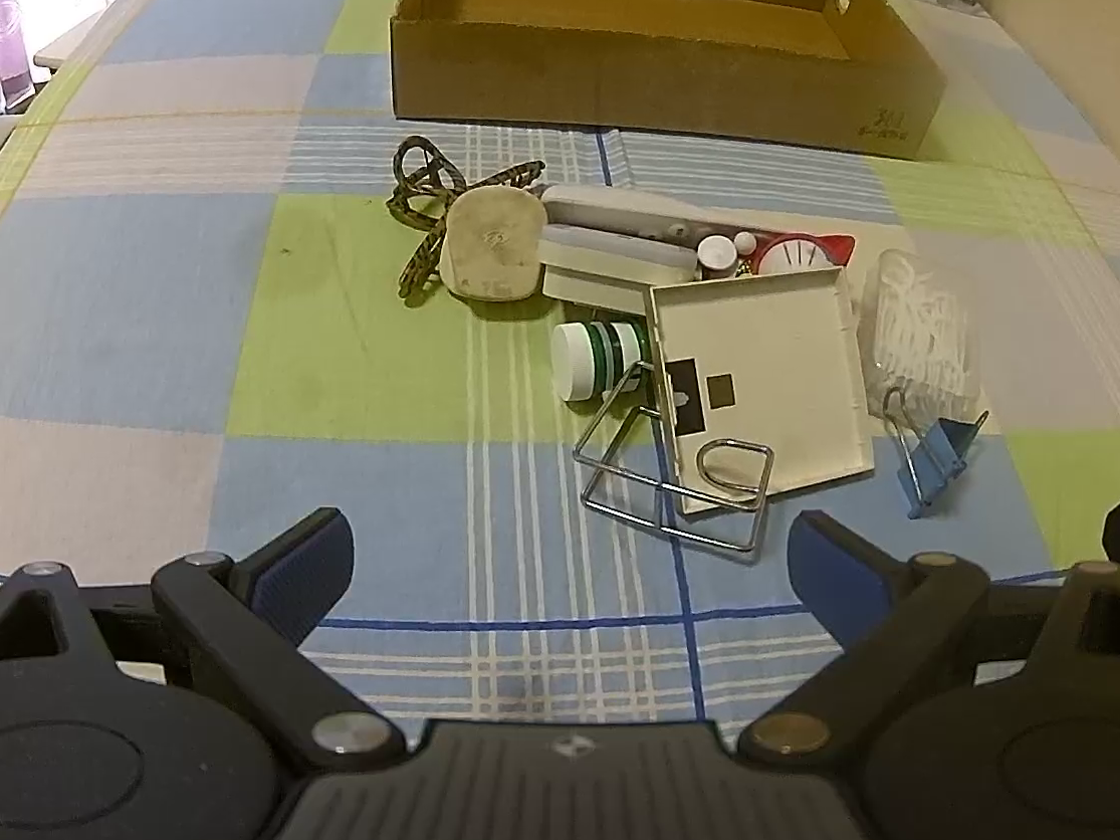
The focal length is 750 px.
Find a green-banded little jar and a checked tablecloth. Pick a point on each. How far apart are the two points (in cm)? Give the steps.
Green-banded little jar: at (594, 355), depth ≈ 29.1 cm
Checked tablecloth: at (89, 322), depth ≈ 29.9 cm
Offset across the image ≈ 23.4 cm
Depth offset = 29.9 - 29.1 = 0.8 cm
Total distance = √(offset across the image² + depth offset²) = √(23.4² + 0.8²) = 23.4 cm
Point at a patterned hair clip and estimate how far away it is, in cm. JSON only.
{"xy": [417, 201], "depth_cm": 37.6}
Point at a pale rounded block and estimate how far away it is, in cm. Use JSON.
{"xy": [491, 244], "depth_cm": 31.9}
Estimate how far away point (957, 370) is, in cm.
30.8
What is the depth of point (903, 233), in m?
0.405
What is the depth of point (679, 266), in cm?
29.1
